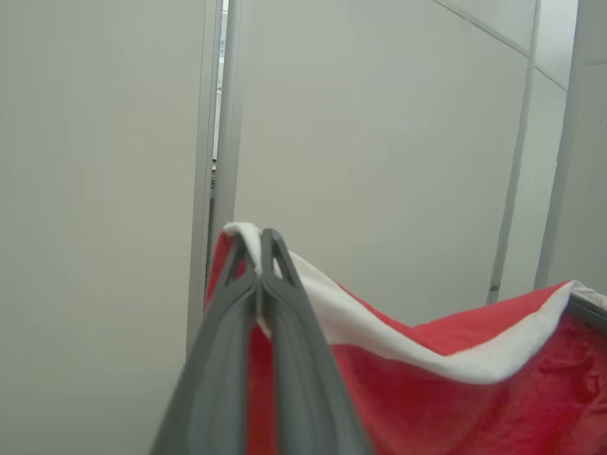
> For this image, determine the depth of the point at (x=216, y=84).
Somewhere near 0.477 metres.
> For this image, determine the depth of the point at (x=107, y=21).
Somewhere near 0.378 metres.
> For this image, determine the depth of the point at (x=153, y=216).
Somewhere near 0.466 metres.
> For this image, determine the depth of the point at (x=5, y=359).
Somewhere near 0.386 metres.
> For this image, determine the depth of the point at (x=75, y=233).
Somewhere near 0.410 metres.
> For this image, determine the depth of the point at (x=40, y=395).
Somewhere near 0.421 metres.
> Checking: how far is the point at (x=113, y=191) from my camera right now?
About 0.428 metres.
